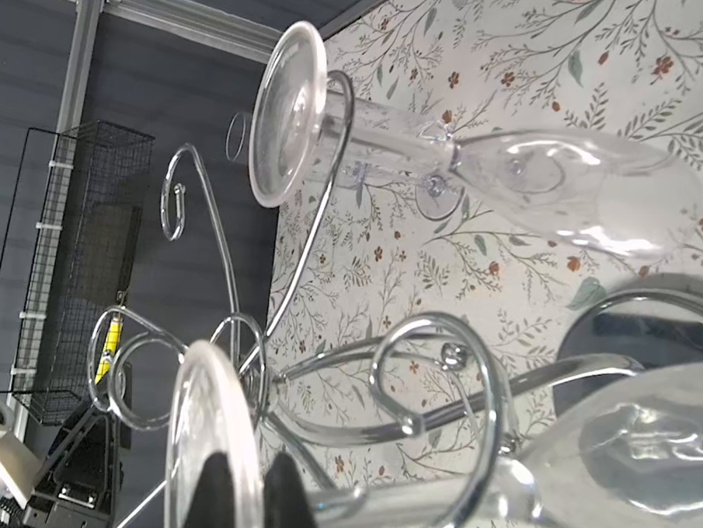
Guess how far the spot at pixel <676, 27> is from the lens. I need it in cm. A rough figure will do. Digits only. 42
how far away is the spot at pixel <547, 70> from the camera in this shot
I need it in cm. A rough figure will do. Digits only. 50
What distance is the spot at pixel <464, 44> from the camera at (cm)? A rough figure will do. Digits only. 58
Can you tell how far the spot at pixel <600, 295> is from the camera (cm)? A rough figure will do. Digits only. 45
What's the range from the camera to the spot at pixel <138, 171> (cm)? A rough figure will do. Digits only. 80
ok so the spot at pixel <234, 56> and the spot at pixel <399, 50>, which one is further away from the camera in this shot spot at pixel <234, 56>
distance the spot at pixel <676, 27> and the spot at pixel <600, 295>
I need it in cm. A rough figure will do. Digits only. 19
